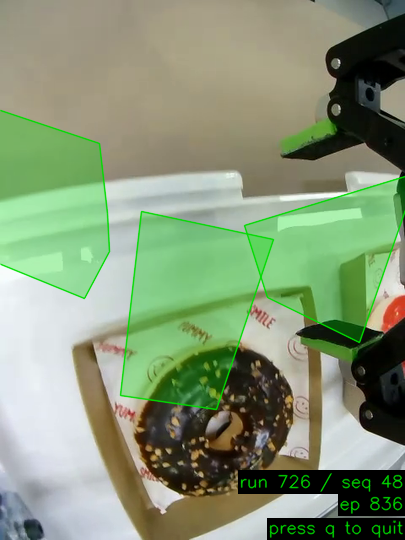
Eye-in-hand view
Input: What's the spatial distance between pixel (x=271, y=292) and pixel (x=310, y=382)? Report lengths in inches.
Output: 2.6
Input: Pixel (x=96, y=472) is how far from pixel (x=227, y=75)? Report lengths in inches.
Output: 11.2
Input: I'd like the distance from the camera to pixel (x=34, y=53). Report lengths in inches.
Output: 6.0
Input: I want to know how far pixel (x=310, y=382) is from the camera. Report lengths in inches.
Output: 7.4
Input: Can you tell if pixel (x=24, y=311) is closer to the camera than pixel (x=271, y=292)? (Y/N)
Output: Y
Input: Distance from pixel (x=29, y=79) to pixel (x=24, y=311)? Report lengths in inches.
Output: 6.0
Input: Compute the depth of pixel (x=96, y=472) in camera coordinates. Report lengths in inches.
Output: 5.1
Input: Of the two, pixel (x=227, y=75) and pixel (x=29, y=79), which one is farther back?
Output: pixel (x=227, y=75)
